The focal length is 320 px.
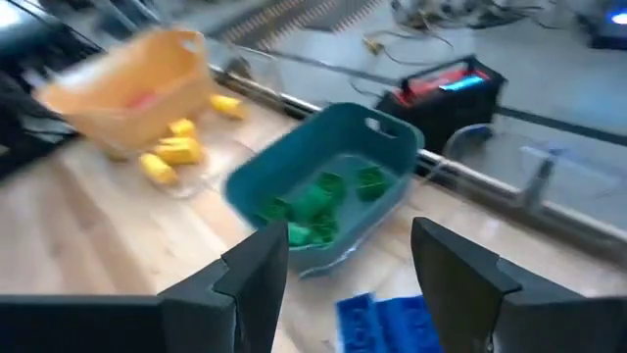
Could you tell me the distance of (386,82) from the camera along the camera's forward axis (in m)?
2.282

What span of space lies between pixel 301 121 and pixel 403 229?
0.882 ft

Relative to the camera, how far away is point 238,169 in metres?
0.375

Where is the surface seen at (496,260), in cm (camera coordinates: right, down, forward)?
(4.0, 1.9, 7.1)

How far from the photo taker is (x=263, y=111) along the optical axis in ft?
1.922

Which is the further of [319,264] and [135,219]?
[135,219]

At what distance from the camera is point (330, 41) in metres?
2.913

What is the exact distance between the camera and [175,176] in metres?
0.498

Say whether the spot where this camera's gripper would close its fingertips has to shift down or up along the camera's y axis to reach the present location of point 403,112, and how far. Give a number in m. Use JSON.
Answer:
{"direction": "up", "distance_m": 0.125}

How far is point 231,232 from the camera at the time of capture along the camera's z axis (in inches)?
16.08

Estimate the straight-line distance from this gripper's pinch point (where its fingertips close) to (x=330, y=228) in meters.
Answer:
0.263

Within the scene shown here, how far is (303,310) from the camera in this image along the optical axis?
1.068ft

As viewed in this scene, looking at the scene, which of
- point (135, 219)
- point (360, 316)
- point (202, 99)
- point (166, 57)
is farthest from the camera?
point (166, 57)

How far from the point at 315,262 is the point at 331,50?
8.985 ft

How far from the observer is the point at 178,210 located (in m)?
0.451

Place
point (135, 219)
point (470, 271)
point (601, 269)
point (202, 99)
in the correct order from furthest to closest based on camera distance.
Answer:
1. point (202, 99)
2. point (135, 219)
3. point (601, 269)
4. point (470, 271)

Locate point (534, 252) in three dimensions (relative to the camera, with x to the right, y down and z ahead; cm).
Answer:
(22.3, 7.8, 32.6)

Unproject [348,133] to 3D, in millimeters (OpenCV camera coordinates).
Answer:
(42, -60, 448)

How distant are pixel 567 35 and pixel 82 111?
2996 mm

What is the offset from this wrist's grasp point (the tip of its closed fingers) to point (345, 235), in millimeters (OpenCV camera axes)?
(16, 40, 209)

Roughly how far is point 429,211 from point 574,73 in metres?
2.316

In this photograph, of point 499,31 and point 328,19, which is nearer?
point 499,31

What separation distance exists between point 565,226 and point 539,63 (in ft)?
7.698

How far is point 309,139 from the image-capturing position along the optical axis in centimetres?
43.0

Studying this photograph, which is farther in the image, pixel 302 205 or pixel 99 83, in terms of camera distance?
pixel 99 83

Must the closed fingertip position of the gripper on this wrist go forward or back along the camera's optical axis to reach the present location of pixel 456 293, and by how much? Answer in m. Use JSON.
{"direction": "back", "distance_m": 0.034}

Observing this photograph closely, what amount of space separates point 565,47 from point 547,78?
446mm
